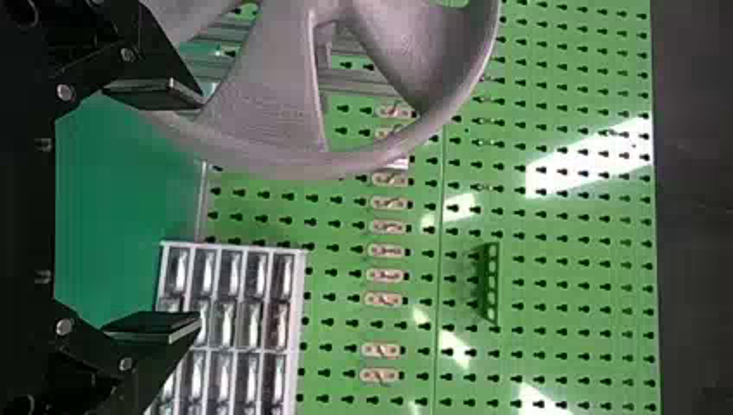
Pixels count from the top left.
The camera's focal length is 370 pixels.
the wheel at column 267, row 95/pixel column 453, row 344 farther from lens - Pixel column 453, row 344.
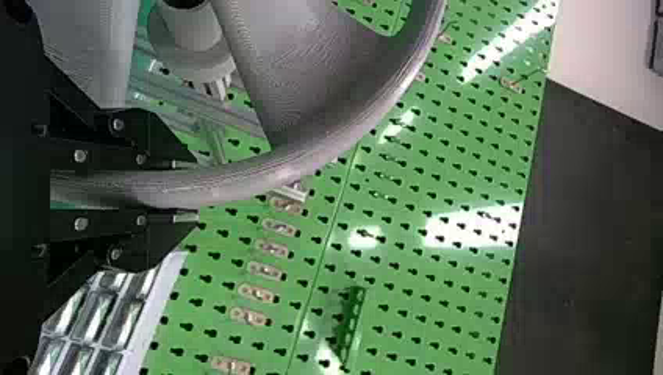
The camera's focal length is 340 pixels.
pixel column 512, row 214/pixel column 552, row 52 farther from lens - Pixel column 552, row 52.
